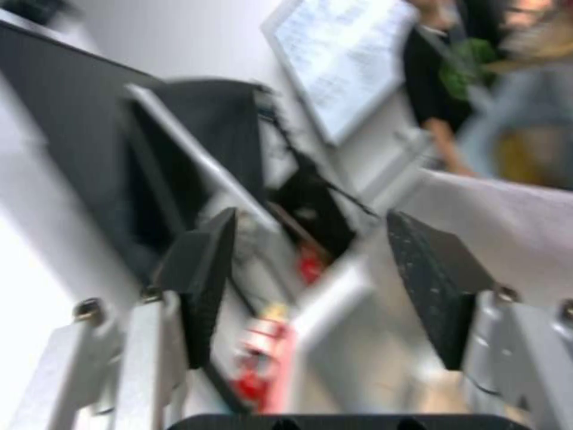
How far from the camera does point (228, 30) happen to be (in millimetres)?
2252

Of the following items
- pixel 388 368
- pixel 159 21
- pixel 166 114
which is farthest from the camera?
pixel 159 21

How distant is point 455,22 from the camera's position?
4.466 feet

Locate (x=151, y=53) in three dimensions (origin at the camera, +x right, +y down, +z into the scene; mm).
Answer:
(-1069, -978, 2259)

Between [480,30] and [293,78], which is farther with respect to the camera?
[293,78]

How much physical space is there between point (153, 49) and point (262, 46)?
855 mm

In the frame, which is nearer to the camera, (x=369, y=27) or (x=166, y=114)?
(x=166, y=114)

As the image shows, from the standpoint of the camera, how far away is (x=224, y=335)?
1.104 metres

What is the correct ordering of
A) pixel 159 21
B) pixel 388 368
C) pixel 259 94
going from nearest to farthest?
1. pixel 388 368
2. pixel 259 94
3. pixel 159 21

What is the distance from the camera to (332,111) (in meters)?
2.345

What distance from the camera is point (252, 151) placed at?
1.226m

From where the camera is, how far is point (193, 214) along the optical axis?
1.039 metres

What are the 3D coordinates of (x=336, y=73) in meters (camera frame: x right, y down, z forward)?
(0.397, -0.864, 2.281)

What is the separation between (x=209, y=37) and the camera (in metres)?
2.258

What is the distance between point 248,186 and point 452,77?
1.082 metres

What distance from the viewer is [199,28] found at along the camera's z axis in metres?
2.244

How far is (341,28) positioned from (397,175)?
3.455ft

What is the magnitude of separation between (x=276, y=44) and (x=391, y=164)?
4.105ft

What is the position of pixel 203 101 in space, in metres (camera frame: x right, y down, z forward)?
(-0.334, -0.352, 1.158)

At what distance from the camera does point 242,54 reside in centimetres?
228.5

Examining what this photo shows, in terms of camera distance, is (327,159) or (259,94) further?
(327,159)

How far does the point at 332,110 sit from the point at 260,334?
1545mm

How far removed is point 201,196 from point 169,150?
0.177 meters
